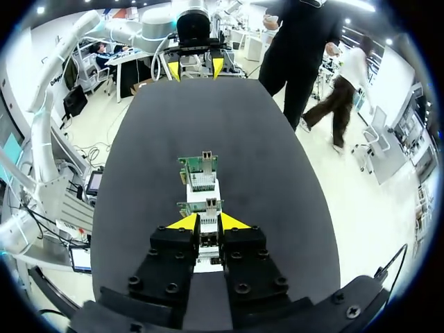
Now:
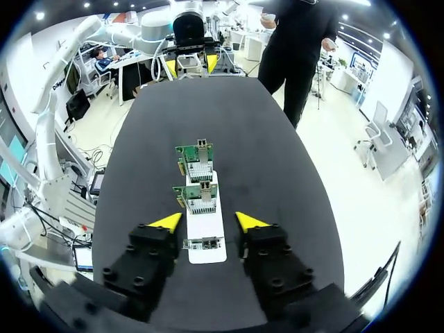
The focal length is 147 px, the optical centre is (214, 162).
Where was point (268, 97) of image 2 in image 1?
[270, 100]
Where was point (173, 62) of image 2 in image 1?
[175, 64]
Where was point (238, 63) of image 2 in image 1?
[238, 63]
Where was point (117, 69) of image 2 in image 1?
[116, 66]
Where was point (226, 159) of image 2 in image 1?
[227, 166]
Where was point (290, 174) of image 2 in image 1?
[290, 182]
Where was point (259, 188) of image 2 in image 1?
[259, 196]
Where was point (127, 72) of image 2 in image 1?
[126, 68]
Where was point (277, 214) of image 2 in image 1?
[275, 222]
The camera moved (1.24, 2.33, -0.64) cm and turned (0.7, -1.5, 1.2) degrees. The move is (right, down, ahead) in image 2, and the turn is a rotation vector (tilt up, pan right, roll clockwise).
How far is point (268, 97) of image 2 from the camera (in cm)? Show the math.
Same point in image 1: (270, 100)
Lens distortion: too large to triangulate
Depth ≈ 59.9 cm
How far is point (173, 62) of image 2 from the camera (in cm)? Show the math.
Same point in image 1: (175, 64)
Lens distortion: too large to triangulate
Depth ≈ 23.6 cm
